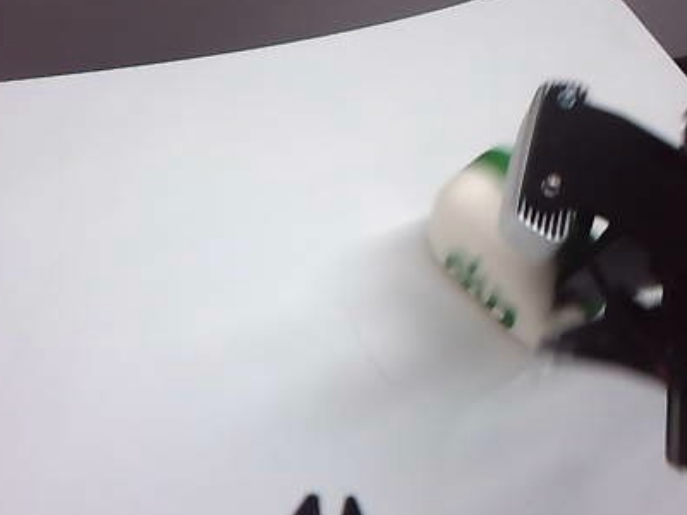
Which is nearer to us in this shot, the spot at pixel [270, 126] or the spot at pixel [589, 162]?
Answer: The closer one is the spot at pixel [589, 162].
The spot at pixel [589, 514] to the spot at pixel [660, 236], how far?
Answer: Close to 18.0 centimetres.
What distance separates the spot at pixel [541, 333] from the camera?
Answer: The depth is 35.4 centimetres.
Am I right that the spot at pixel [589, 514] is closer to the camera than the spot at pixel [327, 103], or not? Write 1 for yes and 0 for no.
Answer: 1
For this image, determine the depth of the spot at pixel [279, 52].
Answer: Roughly 51.6 centimetres.
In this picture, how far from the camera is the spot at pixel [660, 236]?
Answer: Estimated at 28.3 centimetres.
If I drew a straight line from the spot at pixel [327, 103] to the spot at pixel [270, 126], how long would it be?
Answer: Around 4.5 centimetres.
